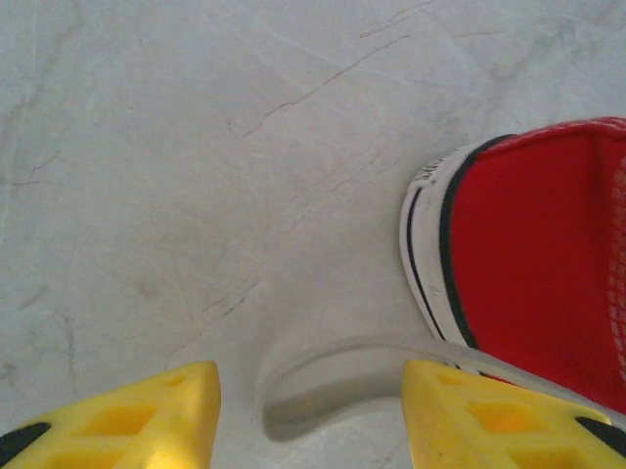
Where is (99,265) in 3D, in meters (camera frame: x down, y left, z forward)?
(0.008, 0.059, 0.109)

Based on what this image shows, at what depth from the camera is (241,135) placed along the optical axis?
0.398ft

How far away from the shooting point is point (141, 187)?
0.11 metres

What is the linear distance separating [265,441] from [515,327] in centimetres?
8.4

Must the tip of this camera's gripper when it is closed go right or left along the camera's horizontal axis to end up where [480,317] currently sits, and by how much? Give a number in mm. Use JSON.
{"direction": "right", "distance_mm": 49}

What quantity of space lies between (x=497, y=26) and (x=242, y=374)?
0.17 metres

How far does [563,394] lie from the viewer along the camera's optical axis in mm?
99

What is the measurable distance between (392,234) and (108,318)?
9.6 cm

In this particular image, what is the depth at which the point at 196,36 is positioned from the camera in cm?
11.7

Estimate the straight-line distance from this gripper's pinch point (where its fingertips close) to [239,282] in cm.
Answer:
4.2

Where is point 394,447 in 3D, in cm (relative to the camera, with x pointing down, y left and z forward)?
(7.8, -3.2, 13.9)

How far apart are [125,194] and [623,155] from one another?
12.2 cm

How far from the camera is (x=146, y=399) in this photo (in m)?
0.07

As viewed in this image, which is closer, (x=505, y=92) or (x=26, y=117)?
(x=26, y=117)

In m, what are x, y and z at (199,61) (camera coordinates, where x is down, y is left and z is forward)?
(-0.054, 0.033, 0.117)

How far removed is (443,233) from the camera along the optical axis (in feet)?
0.37

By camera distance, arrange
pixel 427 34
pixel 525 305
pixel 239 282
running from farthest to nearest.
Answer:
pixel 427 34, pixel 239 282, pixel 525 305

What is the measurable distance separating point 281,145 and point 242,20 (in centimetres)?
4.1

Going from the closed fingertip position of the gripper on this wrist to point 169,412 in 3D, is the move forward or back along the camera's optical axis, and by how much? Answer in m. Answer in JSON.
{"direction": "back", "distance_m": 0.026}

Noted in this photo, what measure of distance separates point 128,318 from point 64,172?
4.5 centimetres

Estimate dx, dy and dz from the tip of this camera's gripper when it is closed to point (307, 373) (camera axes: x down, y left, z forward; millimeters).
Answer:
(11, 1, 36)

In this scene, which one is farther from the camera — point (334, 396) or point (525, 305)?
point (334, 396)

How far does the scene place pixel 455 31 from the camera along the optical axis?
5.81 inches

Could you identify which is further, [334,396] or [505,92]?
[505,92]

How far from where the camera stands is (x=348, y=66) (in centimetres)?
13.3

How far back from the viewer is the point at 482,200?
0.10m

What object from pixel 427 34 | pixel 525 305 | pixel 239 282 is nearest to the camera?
pixel 525 305
